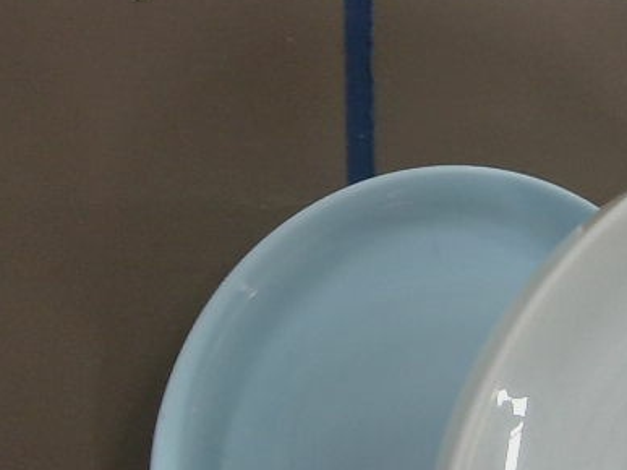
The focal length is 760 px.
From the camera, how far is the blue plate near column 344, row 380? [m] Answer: 0.241 meters
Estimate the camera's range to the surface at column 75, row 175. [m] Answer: 0.235 meters
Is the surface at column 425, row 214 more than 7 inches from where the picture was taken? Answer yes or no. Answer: yes
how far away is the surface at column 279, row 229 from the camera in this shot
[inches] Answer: 8.8 inches
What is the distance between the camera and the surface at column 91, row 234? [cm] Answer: 23.6 centimeters
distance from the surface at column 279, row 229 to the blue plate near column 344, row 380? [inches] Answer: 2.1 inches
